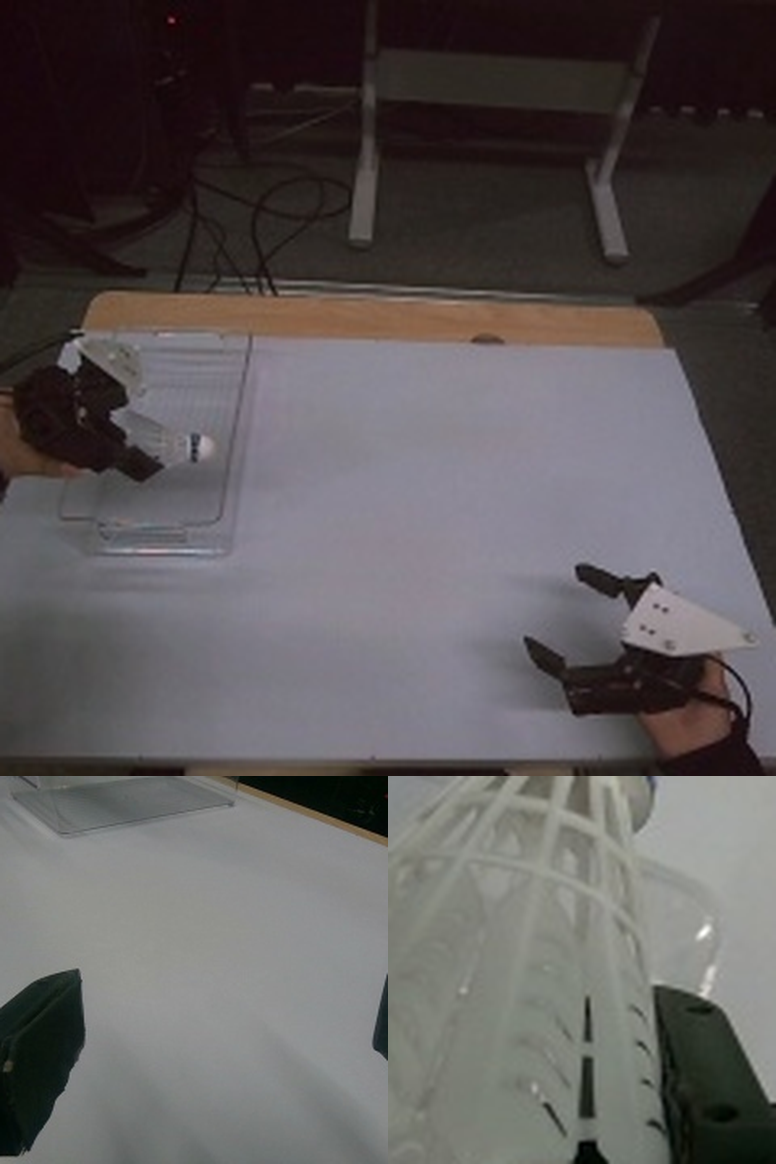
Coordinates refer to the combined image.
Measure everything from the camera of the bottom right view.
- how far the point at <702, 956> from the point at <762, 816>
1) 5 cm 2) 3 cm
- 1
- How far do you reckon the point at <759, 827> is from the point at <744, 1108>?
1) 10 cm 2) 39 cm 3) 19 cm 4) 79 cm
- 3
- Quick one: depth of the point at <762, 816>?
1) 46 cm 2) 27 cm
- 2
- If you stretched a string from the point at <724, 990> straight to the point at <709, 804>, how long would it be?
1) 12 cm 2) 3 cm 3) 23 cm 4) 6 cm
- 4
- Compute the depth of the point at <724, 990> in camera coordinates.
1) 12 cm 2) 25 cm
- 2
